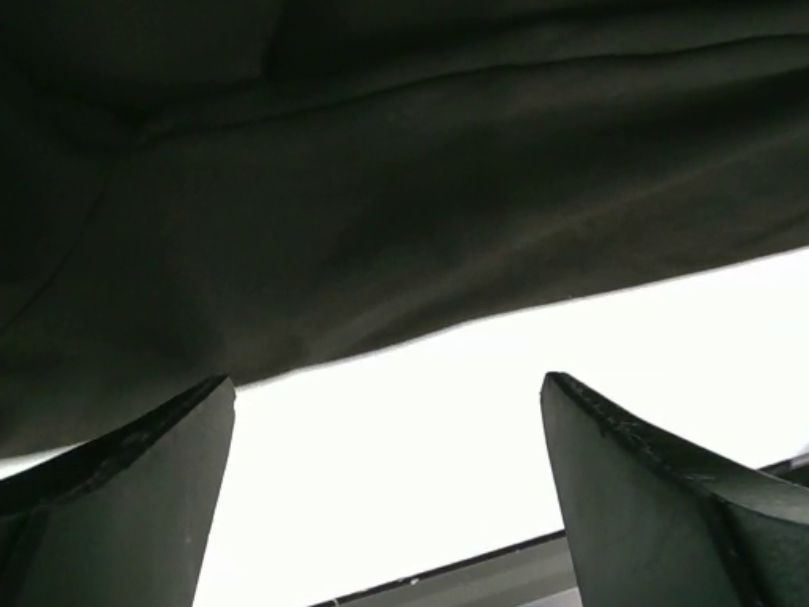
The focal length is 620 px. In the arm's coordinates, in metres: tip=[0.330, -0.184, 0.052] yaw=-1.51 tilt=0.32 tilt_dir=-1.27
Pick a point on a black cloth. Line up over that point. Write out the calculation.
Black cloth: pixel (402, 149)
Going straight down, the gripper lands at: (353, 308)
Offset right in the picture ≈ 0.015 m
Offset up in the picture ≈ 0.044 m
Picture right, in the arm's axes = (cos(yaw), sin(yaw)) = (cos(-1.51), sin(-1.51)) = (0.061, -0.998)
Picture up, in the arm's axes = (-sin(yaw), cos(yaw)) = (0.998, 0.061)
Move = offset right × picture right + offset up × picture up = 0.015 × (0.061, -0.998) + 0.044 × (0.998, 0.061) = (0.045, -0.012) m
New position = tip + move = (0.330, -0.184) + (0.045, -0.012) = (0.375, -0.196) m
Distance to move = √(0.045² + (-0.012)²) = 0.047 m
Lined up before the move (within 0.02 m)? 0.047 ≥ 0.02, so no
